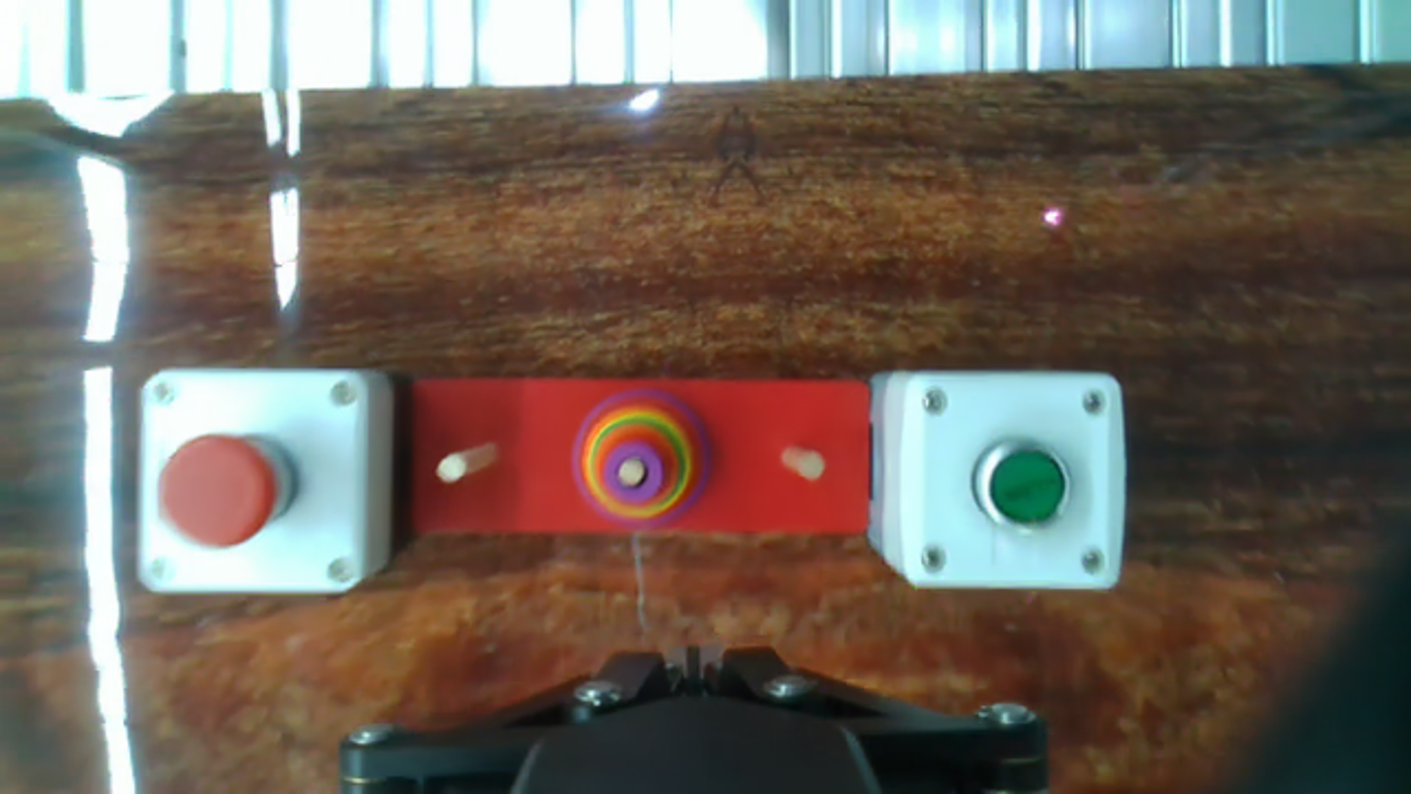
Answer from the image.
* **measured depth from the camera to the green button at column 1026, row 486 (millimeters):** 317
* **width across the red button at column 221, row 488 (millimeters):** 33
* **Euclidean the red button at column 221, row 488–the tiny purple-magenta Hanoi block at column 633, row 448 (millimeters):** 125
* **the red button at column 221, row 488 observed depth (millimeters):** 298
